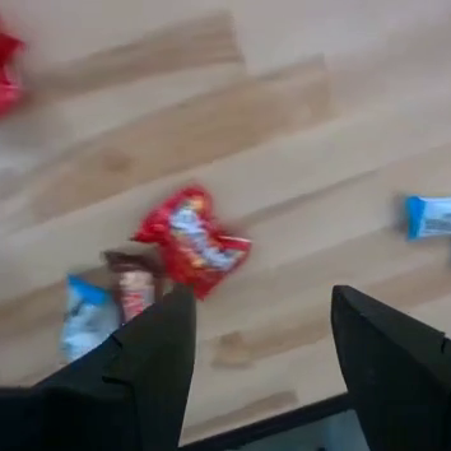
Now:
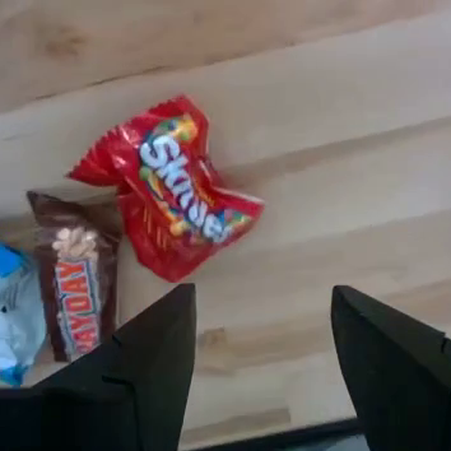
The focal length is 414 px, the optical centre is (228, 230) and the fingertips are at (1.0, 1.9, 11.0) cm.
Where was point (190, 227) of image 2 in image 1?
[206, 262]
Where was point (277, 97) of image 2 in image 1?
[252, 176]
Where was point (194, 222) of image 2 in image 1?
[209, 258]
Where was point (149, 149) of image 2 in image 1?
[177, 217]
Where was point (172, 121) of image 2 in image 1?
[191, 199]
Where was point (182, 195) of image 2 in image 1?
[200, 243]
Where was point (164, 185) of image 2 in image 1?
[188, 238]
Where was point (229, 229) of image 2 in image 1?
[231, 260]
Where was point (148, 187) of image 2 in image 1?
[178, 241]
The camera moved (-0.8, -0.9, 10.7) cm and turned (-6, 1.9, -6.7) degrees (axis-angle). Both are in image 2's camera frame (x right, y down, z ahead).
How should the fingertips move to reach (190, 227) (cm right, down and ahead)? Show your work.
Same point in image 1: (206, 262)
Lens distortion: small
Corrected for the turn = (206, 262) rotated by (6, -1.9, 6.7) degrees = (191, 215)
Disparity in y = 215 − 227 = -12 px
Pixels from centre = 215 − 230 = -15 px
Depth = (focal length × move down − pixels from centre × move ahead) ÷ disparity = (414 × (-0.9) − (-15) × 10.7) ÷ (-12) = (-372.6 − (-160.5)) ÷ (-12) = -212.1 ÷ (-12) = 17.7 cm
Right of the camera = (x − centre x) × depth ÷ focal length = (190 − 228) × 17.7 ÷ 414 = -1.6 cm
Down from the camera = (y − centre y) × depth ÷ focal length = (227 − 230) × 17.7 ÷ 414 = -0.1 cm
From the fingertips = (right, down, depth) − fingertips = (-1.6, -0.1, 17.7) − (1.0, 1.9, 11.0) = (-2.6, -2.0, 6.7) cm
Between the fingers? no
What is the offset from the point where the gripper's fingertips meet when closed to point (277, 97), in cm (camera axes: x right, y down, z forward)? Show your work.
Same point in image 1: (252, 176)
Lens distortion: small
Corrected for the turn = (252, 176) rotated by (6, -1.9, 6.7) degrees = (247, 134)
Disparity in y = 134 − 97 = 37 px
Pixels from centre = 134 − 230 = -96 px
Depth = (focal length × move down − pixels from centre × move ahead) ÷ disparity = (414 × (-0.9) − (-96) × 10.7) ÷ 37 = (-372.6 − (-1027.2)) ÷ 37 = 654.6 ÷ 37 = 17.7 cm
Right of the camera = (x − centre x) × depth ÷ focal length = (277 − 228) × 17.7 ÷ 414 = 2.1 cm
Down from the camera = (y − centre y) × depth ÷ focal length = (97 − 230) × 17.7 ÷ 414 = -5.7 cm
From the fingertips = (right, down, depth) − fingertips = (2.1, -5.7, 17.7) − (1.0, 1.9, 11.0) = (1.1, -7.6, 6.7) cm
Between the fingers? no
